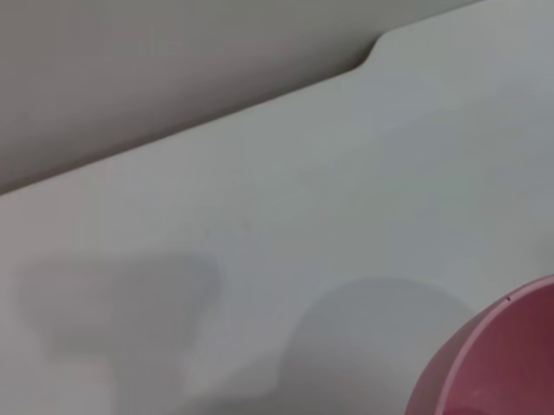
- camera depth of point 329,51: 40 cm
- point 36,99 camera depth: 28 cm
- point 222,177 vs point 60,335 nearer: Point 60,335
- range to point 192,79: 34 cm
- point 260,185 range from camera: 33 cm
